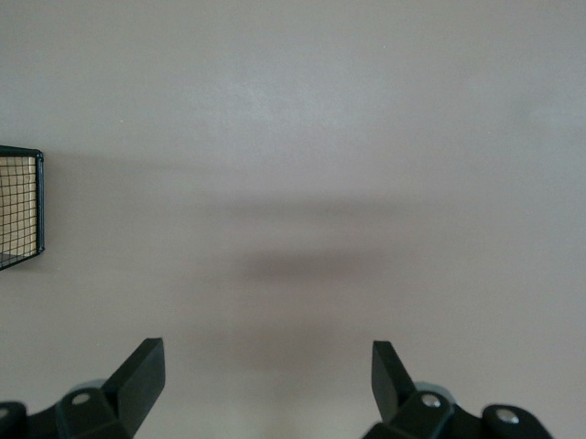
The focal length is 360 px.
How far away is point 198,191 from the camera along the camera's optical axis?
531 mm

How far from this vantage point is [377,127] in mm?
517

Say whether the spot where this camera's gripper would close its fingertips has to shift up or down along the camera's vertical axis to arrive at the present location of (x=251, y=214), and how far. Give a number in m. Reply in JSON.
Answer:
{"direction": "up", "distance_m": 0.070}

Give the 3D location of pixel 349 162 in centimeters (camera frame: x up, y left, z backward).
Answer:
(8.7, -8.0, -52.6)

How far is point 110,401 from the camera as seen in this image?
0.372 ft

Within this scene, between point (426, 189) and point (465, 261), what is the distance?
13.4cm

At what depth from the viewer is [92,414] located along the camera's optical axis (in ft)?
0.328

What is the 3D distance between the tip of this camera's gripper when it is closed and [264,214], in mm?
383

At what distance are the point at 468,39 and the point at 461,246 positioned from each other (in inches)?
11.92

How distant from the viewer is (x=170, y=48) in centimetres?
49.2

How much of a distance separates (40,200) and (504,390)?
810mm

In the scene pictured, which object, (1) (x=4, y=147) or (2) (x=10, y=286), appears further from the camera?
(2) (x=10, y=286)

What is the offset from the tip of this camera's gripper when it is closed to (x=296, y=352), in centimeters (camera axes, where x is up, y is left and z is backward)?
(-15.7, -1.2, -41.9)

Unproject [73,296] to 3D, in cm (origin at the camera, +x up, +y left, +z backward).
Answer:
(-12.1, 35.2, -55.8)

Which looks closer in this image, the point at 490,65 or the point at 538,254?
the point at 490,65

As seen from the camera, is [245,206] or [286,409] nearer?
[245,206]

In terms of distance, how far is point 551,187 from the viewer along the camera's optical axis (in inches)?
21.20

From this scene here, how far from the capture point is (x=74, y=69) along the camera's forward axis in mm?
495

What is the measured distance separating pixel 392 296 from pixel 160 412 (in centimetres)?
43.7

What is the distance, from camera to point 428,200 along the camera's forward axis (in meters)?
0.539

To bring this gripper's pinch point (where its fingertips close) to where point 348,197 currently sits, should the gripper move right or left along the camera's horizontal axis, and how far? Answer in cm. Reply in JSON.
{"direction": "right", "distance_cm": 9.1}

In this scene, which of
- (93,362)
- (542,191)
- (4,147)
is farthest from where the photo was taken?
(93,362)

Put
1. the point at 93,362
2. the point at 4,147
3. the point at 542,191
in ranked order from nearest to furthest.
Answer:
the point at 4,147
the point at 542,191
the point at 93,362

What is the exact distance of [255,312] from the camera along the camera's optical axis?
1.864ft

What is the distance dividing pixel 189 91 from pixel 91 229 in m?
0.259

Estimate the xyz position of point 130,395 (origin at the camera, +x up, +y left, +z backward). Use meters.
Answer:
(-0.059, 0.056, -0.119)

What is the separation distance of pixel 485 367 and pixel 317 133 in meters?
0.481
